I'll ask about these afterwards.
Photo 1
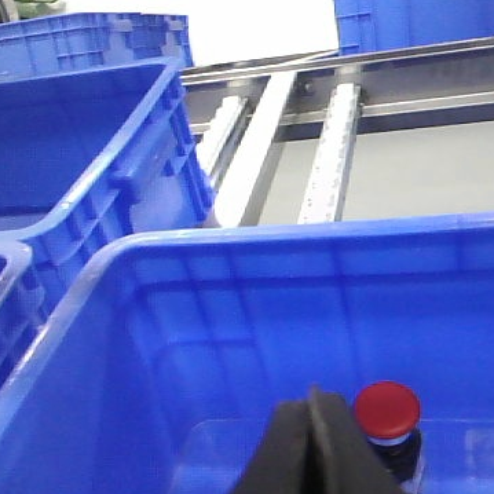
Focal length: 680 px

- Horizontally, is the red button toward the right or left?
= right
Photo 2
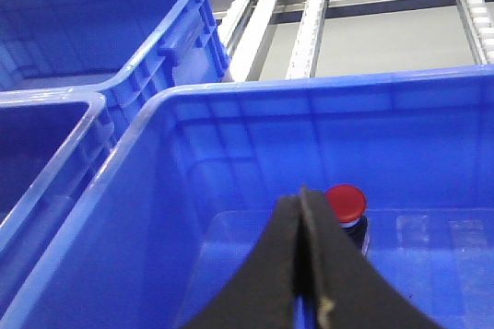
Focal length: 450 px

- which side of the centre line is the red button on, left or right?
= right
